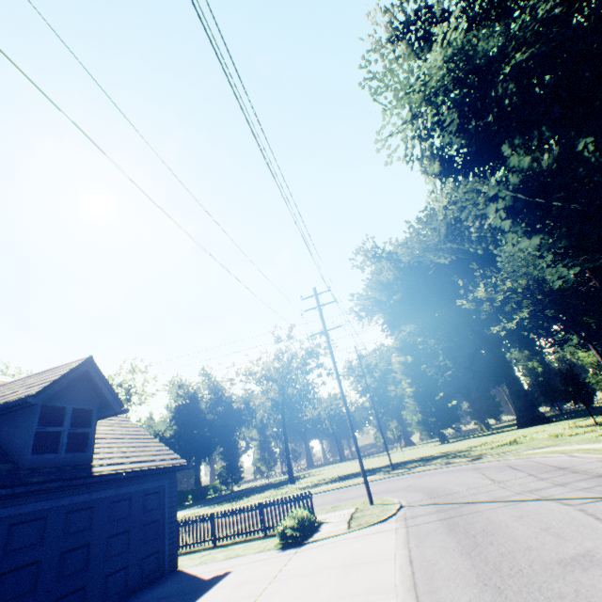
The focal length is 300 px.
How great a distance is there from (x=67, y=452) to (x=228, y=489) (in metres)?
73.4

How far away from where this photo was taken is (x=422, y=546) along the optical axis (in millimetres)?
7641

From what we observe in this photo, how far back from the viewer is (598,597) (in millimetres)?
4223

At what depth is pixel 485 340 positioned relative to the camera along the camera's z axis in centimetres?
4731

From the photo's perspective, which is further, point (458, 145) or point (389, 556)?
point (458, 145)

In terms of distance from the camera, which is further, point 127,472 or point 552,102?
point 552,102

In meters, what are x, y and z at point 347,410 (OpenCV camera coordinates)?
(2.47, 5.80, 15.94)

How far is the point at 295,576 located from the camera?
766 centimetres

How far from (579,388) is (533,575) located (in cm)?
3077

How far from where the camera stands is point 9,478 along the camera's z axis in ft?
23.7

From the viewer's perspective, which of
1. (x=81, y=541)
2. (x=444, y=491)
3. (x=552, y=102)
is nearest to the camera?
(x=81, y=541)

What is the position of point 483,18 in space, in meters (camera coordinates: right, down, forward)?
(11.93, -18.43, 19.62)

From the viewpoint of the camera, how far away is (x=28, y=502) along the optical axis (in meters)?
7.49

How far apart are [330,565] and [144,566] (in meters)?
6.75

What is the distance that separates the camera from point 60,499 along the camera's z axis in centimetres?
820

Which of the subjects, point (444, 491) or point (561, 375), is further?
point (561, 375)

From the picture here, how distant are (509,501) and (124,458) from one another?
13.1m

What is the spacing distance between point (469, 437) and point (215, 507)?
138 ft

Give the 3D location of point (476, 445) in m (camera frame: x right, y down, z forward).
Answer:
(19.05, 15.68, 32.69)

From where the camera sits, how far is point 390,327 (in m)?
44.1

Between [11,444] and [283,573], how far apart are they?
8.14m

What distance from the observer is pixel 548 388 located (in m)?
57.7

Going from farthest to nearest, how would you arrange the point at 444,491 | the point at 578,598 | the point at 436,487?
the point at 436,487 → the point at 444,491 → the point at 578,598
